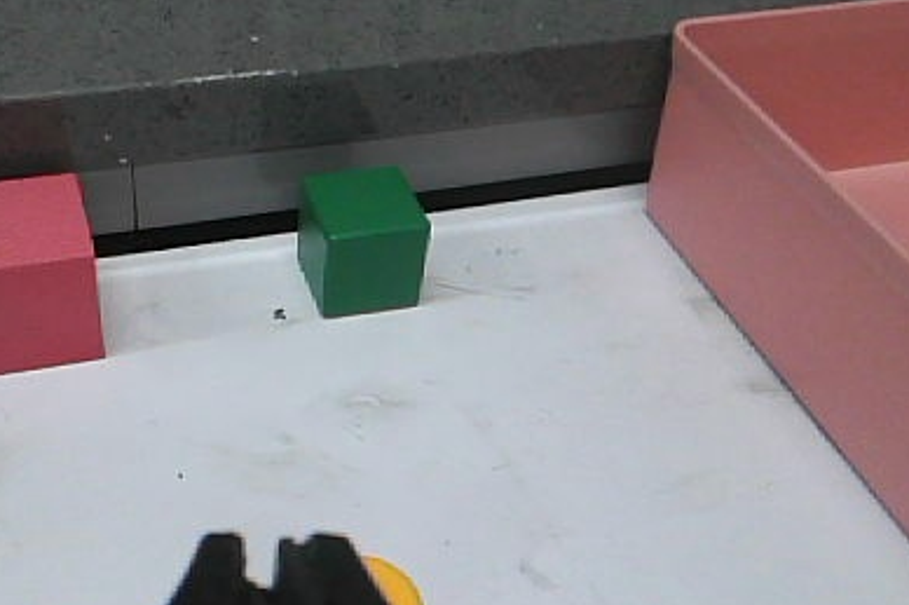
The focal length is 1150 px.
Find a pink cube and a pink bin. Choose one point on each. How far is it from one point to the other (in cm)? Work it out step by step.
Pink cube: pixel (17, 242), depth ≈ 47.6 cm
Pink bin: pixel (814, 186), depth ≈ 46.5 cm
Offset in the image plane ≈ 32.4 cm
Depth offset = 47.6 − 46.5 = 1.1 cm
Total distance = √(offset in the image plane² + depth offset²) = √(32.4² + 1.1²) = 32.4 cm
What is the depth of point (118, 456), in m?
0.475
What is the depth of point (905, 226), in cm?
59.9
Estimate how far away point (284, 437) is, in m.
0.486
